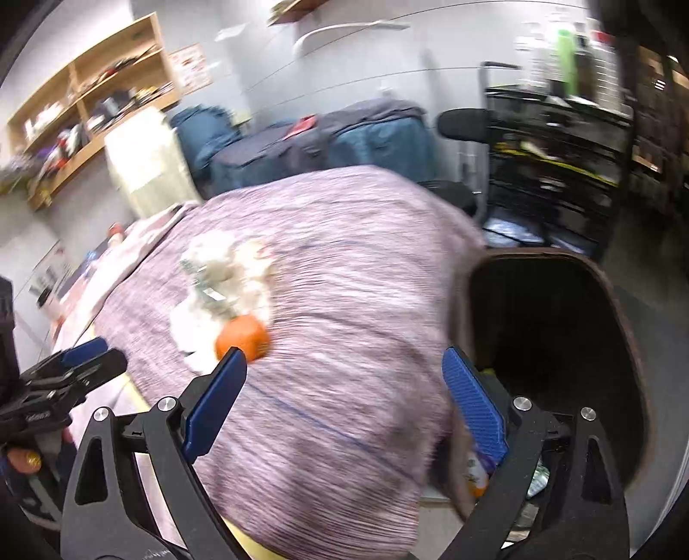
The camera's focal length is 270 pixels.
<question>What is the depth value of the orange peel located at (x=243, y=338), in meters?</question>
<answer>0.209 m</answer>
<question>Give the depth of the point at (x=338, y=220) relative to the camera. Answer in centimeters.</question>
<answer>29.0 cm</answer>
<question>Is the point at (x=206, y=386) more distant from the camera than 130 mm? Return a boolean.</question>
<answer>False</answer>
